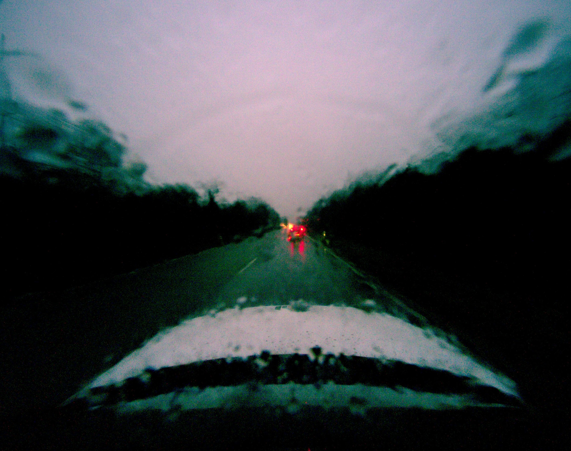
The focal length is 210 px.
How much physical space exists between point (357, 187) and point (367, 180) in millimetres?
1268

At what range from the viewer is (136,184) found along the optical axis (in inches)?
553

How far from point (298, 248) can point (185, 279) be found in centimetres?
1804

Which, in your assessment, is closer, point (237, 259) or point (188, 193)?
point (237, 259)

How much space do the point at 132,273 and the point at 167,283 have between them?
2.49m

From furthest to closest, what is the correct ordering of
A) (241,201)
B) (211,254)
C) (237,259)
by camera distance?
(241,201) → (211,254) → (237,259)

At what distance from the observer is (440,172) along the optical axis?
31.8 feet

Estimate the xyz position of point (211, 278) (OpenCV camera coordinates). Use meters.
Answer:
(-2.31, 1.60, 6.33)

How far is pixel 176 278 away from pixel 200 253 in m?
6.86

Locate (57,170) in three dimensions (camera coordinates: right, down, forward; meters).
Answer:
(-12.49, -2.87, 11.48)

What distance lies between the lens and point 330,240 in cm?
1881

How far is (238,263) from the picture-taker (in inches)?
347

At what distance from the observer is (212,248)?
1486 centimetres

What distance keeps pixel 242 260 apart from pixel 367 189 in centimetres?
1835

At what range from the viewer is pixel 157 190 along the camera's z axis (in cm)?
1780

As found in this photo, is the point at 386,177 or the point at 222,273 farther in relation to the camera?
the point at 386,177

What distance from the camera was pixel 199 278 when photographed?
6410 mm

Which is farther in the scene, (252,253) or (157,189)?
(157,189)

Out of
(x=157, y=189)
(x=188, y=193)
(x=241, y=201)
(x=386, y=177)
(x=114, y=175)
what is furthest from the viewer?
(x=241, y=201)

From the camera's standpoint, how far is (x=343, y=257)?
9848 millimetres

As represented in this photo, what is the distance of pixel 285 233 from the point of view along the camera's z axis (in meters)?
23.8

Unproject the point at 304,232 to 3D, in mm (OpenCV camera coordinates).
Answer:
(1645, 915, 23982)

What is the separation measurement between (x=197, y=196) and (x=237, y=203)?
17.4 meters
